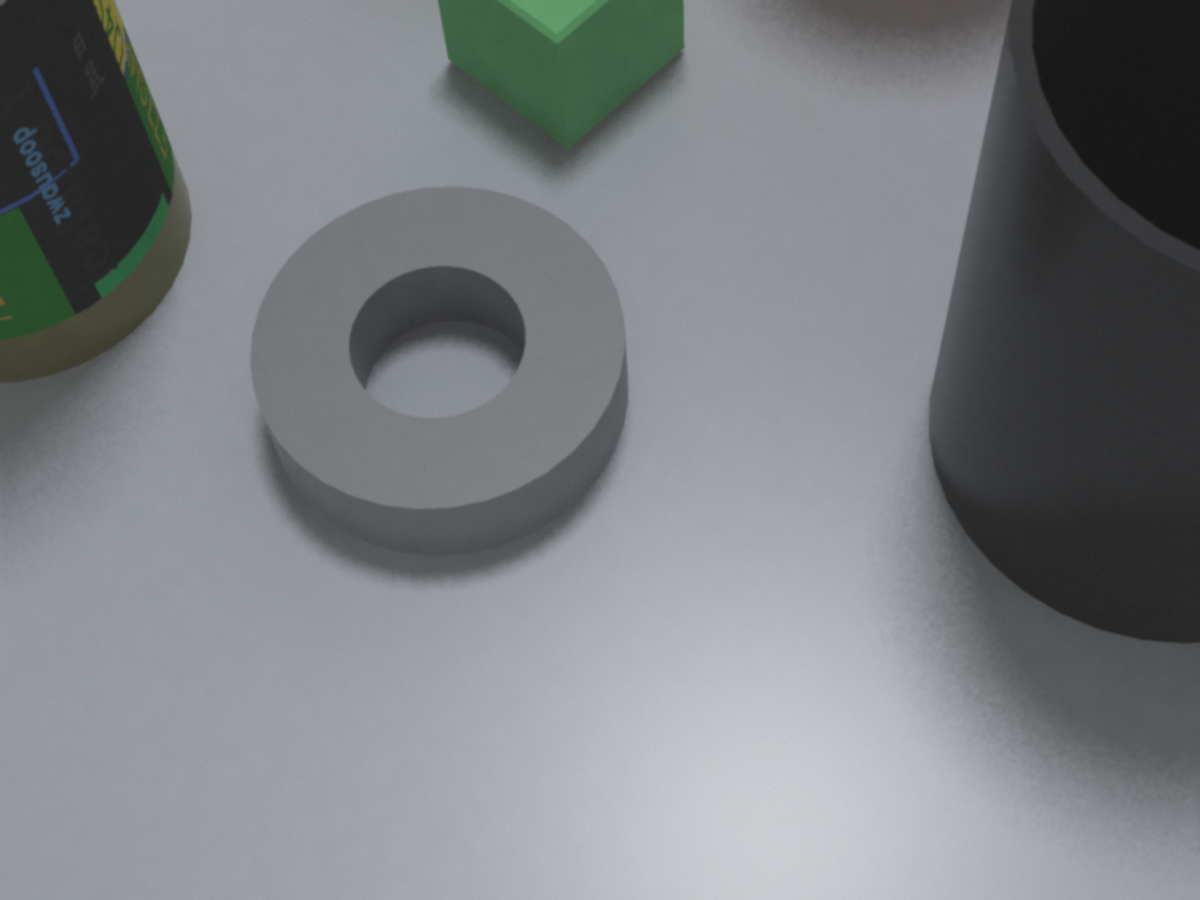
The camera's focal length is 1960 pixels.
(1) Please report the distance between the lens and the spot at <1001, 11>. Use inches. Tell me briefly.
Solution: Looks like 16.0 inches.
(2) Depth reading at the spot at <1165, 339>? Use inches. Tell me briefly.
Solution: The spot at <1165, 339> sits about 10.3 inches away.
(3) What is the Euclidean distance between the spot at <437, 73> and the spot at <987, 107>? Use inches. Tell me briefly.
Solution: Close to 4.4 inches.
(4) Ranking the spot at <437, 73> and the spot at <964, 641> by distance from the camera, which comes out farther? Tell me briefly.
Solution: Looks like the spot at <437, 73>.
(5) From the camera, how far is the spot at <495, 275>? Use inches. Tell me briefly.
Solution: 14.1 inches or so.
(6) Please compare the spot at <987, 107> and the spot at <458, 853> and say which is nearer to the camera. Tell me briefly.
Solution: The spot at <458, 853> is nearer.
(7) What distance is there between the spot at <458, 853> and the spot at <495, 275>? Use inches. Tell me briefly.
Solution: 4.1 inches or so.
